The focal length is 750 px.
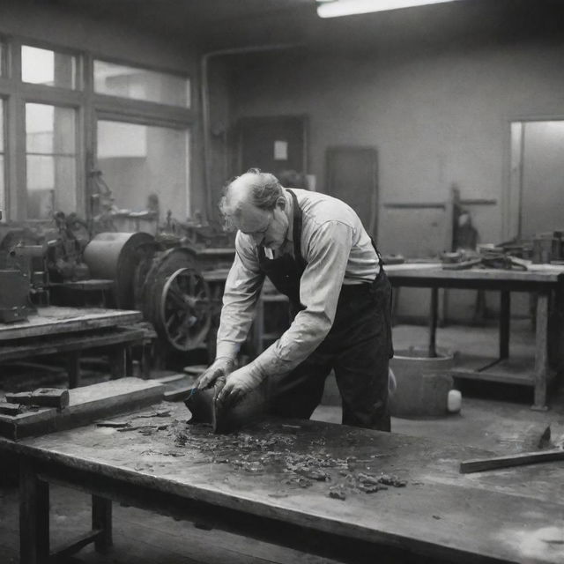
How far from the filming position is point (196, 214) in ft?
23.2

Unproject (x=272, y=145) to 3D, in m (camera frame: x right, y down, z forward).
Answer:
(-0.11, -1.67, 9.20)

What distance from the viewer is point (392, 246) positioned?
8609mm

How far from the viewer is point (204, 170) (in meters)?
8.96

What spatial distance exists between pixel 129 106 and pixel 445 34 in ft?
11.5

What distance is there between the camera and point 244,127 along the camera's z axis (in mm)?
9352

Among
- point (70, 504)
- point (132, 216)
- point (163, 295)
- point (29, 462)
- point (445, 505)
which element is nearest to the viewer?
point (445, 505)

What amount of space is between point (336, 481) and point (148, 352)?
3219 millimetres

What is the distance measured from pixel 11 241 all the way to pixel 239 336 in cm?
226

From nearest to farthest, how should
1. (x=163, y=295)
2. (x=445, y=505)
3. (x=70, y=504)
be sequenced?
(x=445, y=505), (x=70, y=504), (x=163, y=295)

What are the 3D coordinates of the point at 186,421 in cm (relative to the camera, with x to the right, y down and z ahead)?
(-32, 47, 253)

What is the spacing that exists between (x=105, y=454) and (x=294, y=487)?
60 centimetres

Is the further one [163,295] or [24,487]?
[163,295]

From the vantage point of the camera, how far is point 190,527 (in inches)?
122

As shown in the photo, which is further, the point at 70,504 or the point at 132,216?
the point at 132,216

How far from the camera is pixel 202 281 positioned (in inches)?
224

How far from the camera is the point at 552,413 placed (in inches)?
192

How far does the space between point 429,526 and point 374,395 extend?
119 centimetres

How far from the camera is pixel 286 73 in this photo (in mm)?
9234

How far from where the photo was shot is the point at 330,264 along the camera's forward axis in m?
2.49

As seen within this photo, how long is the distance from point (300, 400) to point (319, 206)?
31.1 inches

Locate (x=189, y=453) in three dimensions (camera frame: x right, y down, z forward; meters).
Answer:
(-0.27, 0.50, 2.18)

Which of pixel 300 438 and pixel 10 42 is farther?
pixel 10 42
